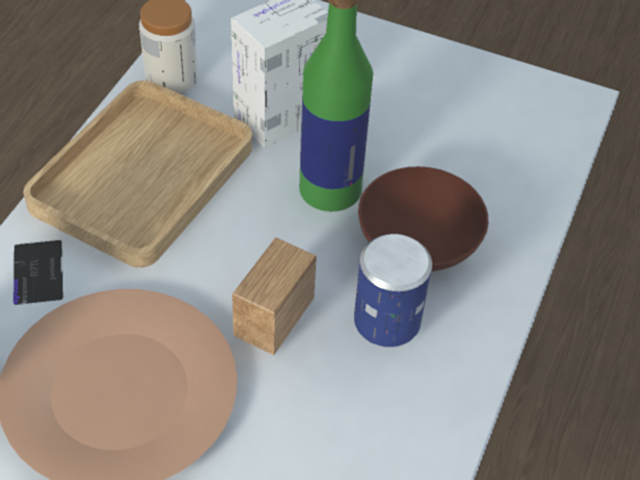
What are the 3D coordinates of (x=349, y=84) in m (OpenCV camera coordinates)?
(0.031, -0.164, 1.161)

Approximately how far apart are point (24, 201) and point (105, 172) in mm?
101

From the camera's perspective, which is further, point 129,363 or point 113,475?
point 129,363

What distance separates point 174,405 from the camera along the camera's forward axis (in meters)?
1.13

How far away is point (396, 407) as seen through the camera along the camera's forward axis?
1142 mm

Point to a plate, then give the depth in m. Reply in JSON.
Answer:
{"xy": [117, 388], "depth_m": 1.139}

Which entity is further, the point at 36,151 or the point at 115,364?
the point at 36,151

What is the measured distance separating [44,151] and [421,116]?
1.05 m

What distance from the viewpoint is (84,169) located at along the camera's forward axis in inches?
52.48

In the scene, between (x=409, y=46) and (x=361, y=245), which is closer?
(x=361, y=245)

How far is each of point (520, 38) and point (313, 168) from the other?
136.3cm

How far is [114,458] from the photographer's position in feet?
3.56

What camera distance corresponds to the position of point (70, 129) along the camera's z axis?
225.4cm

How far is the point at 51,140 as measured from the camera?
2.23 m

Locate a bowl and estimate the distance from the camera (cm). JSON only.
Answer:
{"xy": [426, 212], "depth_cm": 130.7}

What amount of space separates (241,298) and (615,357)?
1.03 metres

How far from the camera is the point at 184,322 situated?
1.19m

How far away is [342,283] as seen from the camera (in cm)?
124.2

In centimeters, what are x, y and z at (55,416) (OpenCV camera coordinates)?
(-26.8, 17.9, 111.6)
